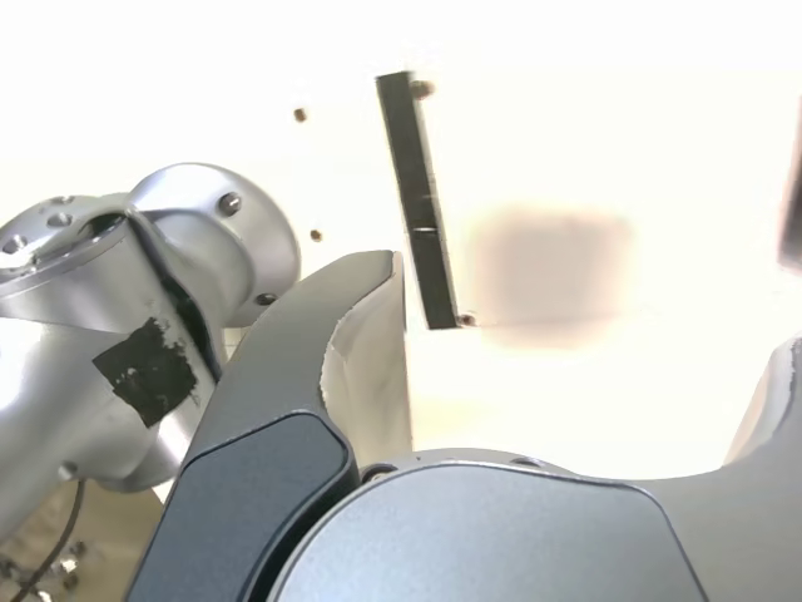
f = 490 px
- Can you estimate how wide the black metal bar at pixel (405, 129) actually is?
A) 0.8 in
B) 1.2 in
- A
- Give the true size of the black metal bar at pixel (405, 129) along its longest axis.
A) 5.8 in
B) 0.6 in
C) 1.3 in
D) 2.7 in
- A
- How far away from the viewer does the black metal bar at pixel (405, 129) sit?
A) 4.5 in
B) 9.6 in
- B
